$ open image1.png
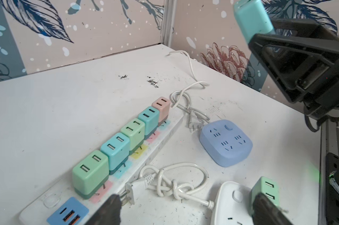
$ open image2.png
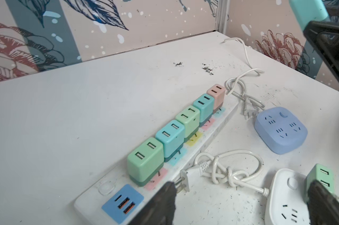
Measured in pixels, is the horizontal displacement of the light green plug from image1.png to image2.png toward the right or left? right
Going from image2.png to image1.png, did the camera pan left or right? right
